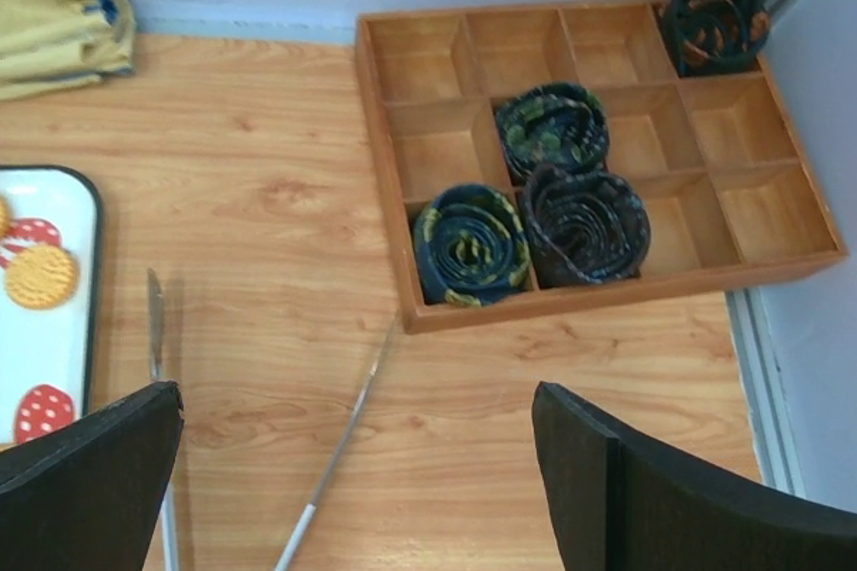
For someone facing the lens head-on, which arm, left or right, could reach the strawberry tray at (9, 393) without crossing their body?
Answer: right
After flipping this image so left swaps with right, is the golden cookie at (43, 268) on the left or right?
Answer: right
